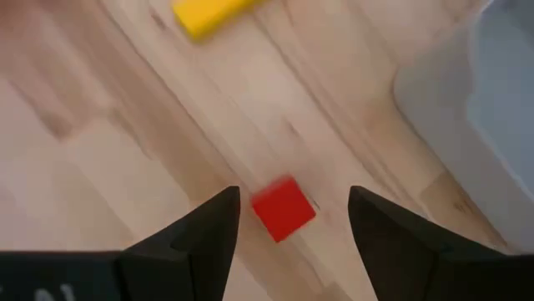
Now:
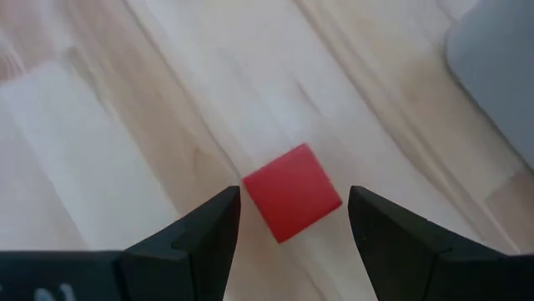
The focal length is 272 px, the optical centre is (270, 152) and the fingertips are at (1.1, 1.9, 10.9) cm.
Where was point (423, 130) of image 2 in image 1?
[379, 151]
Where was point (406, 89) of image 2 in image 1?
[366, 121]
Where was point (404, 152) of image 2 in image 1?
[366, 169]
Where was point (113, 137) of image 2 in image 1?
[154, 173]
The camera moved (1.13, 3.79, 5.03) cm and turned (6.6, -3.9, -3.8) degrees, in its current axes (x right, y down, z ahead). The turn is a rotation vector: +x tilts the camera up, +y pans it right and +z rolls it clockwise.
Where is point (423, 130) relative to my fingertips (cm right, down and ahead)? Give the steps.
In image 1: (379, 151)
Lens distortion: small
With the camera's turn undone = (379, 151) rotated by (-6.6, 3.9, 3.8) degrees = (401, 191)
Disparity in y = 191 - 130 = 61 px
Pixels from centre = 191 - 152 = 39 px
Depth = (focal length · move down - pixels from centre · move ahead) / disparity = (272 · 3.79 - 39 · 5.03) / 61 = (1030.88 - 196.17) / 61 = 834.71 / 61 = 13.7 cm
Right of the camera = (x - centre x) · depth / focal length = (423 - 270) · 13.7 / 272 = 7.7 cm
Down from the camera = (y - centre y) · depth / focal length = (130 - 152) · 13.7 / 272 = -1.1 cm
From the fingertips = (right, down, depth) - fingertips = (7.7, -1.1, 13.7) - (1.1, 1.9, 10.9) = (6.6, -3.0, 2.8) cm
Between the fingers? no
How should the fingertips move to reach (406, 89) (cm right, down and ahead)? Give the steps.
In image 1: (366, 121)
Lens distortion: small
With the camera's turn undone = (366, 121) rotated by (-6.6, 3.9, 3.8) degrees = (388, 159)
Disparity in y = 159 - 89 = 70 px
Pixels from centre = 159 - 152 = 7 px
Depth = (focal length · move down - pixels from centre · move ahead) / disparity = (272 · 3.79 - 7 · 5.03) / 70 = (1030.88 - 35.21) / 70 = 995.67 / 70 = 14.2 cm
Right of the camera = (x - centre x) · depth / focal length = (406 - 270) · 14.2 / 272 = 7.1 cm
Down from the camera = (y - centre y) · depth / focal length = (89 - 152) · 14.2 / 272 = -3.3 cm
From the fingertips = (right, down, depth) - fingertips = (7.1, -3.3, 14.2) - (1.1, 1.9, 10.9) = (6.0, -5.2, 3.3) cm
Between the fingers? no
